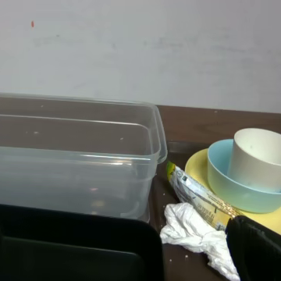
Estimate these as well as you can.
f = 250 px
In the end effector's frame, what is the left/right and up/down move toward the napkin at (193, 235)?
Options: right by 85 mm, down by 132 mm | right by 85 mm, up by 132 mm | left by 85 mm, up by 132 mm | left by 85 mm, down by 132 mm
right by 85 mm, down by 132 mm
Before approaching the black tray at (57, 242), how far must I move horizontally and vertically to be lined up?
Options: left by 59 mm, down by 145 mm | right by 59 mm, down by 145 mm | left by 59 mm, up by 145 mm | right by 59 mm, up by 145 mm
left by 59 mm, down by 145 mm
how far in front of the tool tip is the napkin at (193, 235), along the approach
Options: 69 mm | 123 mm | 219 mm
123 mm
